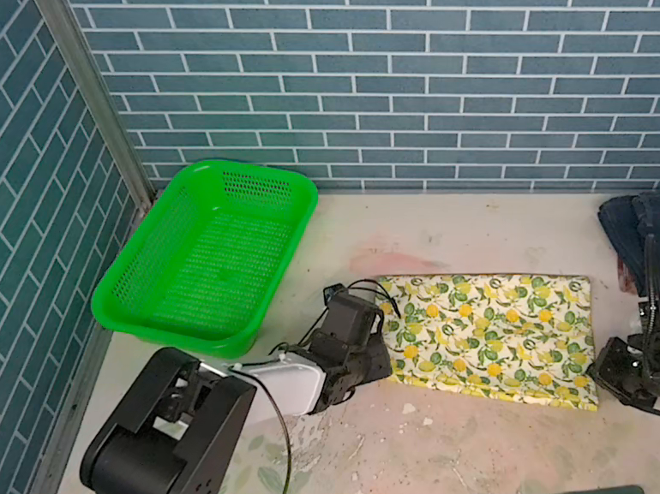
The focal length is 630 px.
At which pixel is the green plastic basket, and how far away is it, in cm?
(206, 265), 112.6 cm
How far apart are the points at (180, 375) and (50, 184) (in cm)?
59.0
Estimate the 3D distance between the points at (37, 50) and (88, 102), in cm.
14.2
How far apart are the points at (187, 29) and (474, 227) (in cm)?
59.0
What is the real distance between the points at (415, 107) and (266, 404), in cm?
72.6
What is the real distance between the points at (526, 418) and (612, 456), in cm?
13.1
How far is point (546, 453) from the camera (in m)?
0.910
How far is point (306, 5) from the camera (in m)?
0.976
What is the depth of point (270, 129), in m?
1.165
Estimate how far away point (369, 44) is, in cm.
102.9
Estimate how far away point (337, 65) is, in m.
1.063
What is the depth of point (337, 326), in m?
0.781
